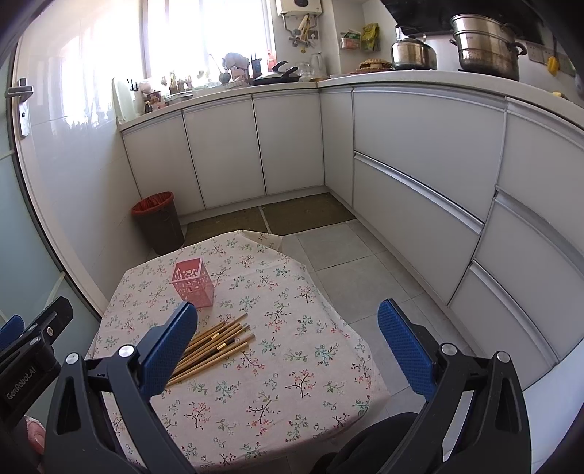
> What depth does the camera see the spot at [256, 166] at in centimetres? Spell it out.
one hundred thirty centimetres
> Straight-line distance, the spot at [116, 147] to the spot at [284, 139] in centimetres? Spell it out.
ninety-nine centimetres
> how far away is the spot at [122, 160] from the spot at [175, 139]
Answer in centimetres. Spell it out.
thirty-four centimetres
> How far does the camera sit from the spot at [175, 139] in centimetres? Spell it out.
one hundred seven centimetres
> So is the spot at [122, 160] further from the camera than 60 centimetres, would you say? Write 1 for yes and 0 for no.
1
